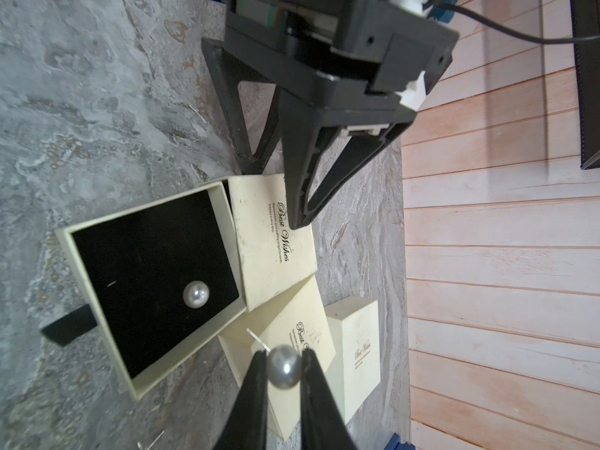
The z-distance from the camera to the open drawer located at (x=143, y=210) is 12.1 cm.
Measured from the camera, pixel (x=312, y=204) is 14.2 cm away.
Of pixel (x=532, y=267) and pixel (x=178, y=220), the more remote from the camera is pixel (x=532, y=267).
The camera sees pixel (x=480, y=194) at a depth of 50.0 cm.
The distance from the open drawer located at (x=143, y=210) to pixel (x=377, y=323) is 28.3 cm.
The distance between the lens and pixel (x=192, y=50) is 16.9 cm.
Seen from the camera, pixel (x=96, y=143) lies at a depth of 12.3 cm.
